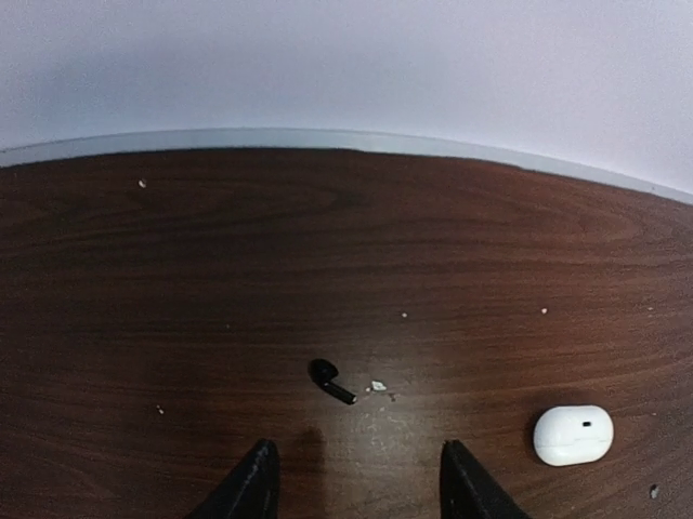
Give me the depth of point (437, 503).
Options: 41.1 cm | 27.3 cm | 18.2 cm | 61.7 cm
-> 18.2 cm
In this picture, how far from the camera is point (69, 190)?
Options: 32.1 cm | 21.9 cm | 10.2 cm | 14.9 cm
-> 21.9 cm
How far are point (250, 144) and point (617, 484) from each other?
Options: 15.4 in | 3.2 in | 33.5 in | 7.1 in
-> 15.4 in
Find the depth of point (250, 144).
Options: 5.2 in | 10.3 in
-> 10.3 in
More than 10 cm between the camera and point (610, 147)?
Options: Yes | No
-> Yes
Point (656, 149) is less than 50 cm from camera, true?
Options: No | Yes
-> Yes
